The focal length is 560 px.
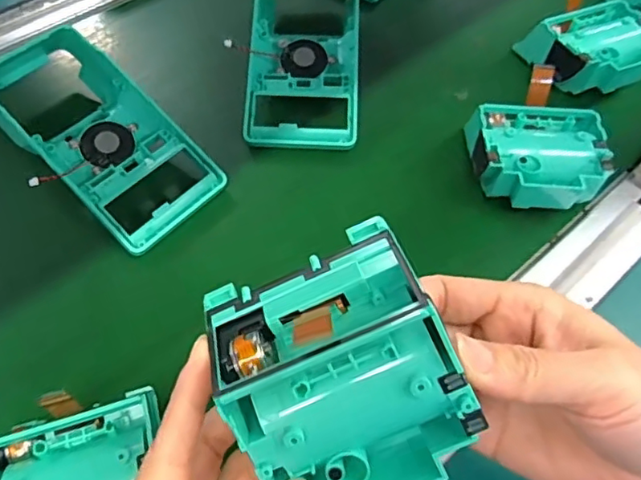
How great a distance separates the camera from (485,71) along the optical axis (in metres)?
0.450

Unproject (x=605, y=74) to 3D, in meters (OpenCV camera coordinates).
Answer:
(0.200, -0.121, 0.406)

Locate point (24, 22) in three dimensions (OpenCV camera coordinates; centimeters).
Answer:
(-26.2, -19.3, 45.5)

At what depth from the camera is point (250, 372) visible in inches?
7.18

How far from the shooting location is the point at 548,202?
1.171 ft

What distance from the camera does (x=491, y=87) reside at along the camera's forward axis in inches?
16.94

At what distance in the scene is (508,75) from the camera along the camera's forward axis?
444 mm

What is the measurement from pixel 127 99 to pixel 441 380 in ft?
0.986

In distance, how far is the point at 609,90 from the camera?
417mm

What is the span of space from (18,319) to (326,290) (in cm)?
24.7

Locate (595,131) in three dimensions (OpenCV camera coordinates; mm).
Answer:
(172, -72, 365)

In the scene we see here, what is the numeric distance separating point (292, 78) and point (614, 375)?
0.966ft

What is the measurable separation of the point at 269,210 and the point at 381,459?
0.195 m

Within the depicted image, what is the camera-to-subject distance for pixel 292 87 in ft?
1.322

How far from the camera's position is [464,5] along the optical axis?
527 mm

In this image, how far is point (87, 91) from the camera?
16.61 inches
